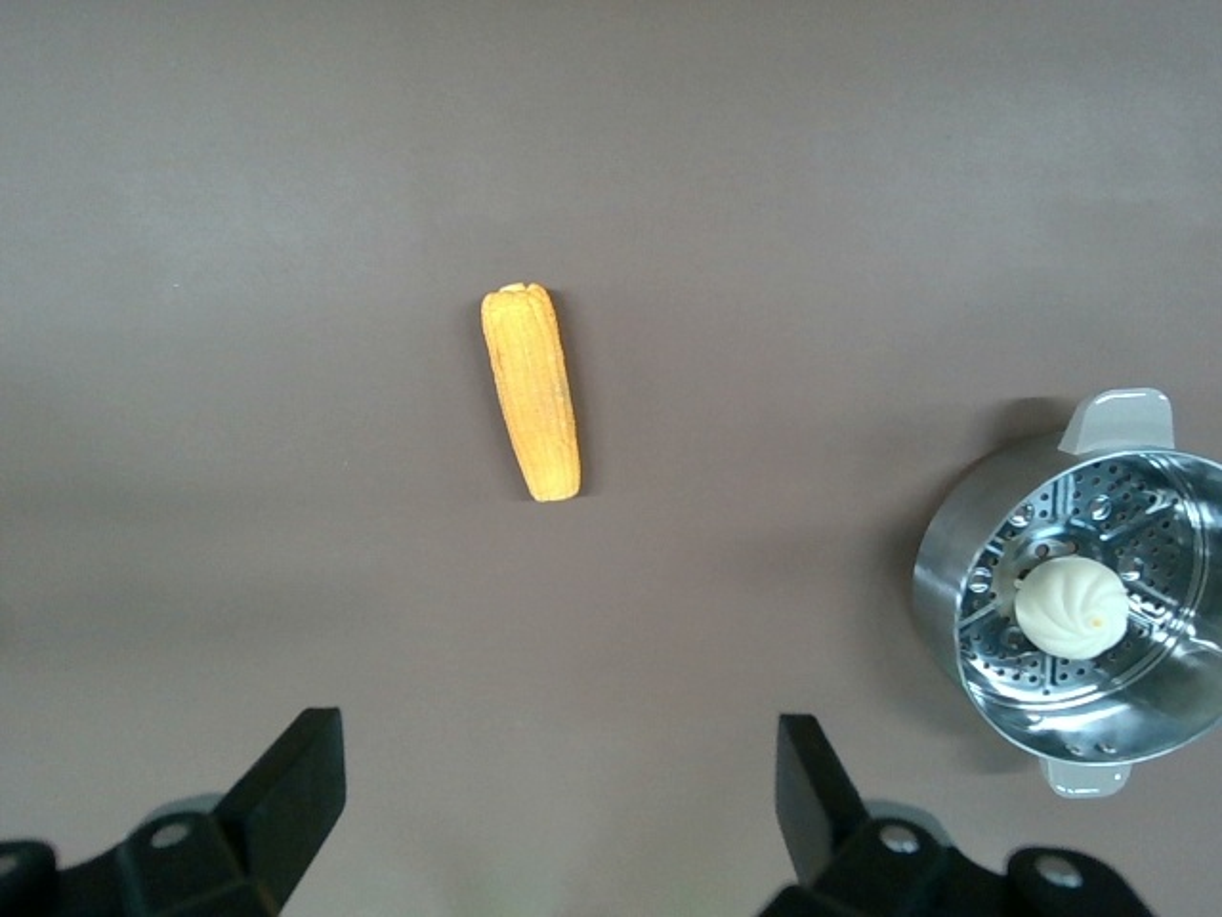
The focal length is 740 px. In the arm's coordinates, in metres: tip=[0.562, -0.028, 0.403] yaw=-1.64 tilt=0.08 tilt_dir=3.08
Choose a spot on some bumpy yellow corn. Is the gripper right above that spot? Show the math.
Bumpy yellow corn: pixel (520, 314)
Spot straight below the gripper: (595, 438)
Offset right in the image ≈ -0.049 m
Offset up in the image ≈ 0.093 m
Image right, in the arm's axes = (cos(yaw), sin(yaw)) = (cos(-1.64), sin(-1.64)) = (-0.069, -0.998)
Image up, in the arm's axes = (-sin(yaw), cos(yaw)) = (0.998, -0.069)
Move = offset right * image right + offset up * image up = -0.049 * (-0.069, -0.998) + 0.093 * (0.998, -0.069) = (0.096, 0.042) m
Target = tip + move = (0.562, -0.028) + (0.096, 0.042) = (0.658, 0.014) m
Length of the move = sqrt(0.096^2 + 0.042^2) = 0.105 m
Lined up (within 0.02 m)? 0.105 >= 0.02, so no
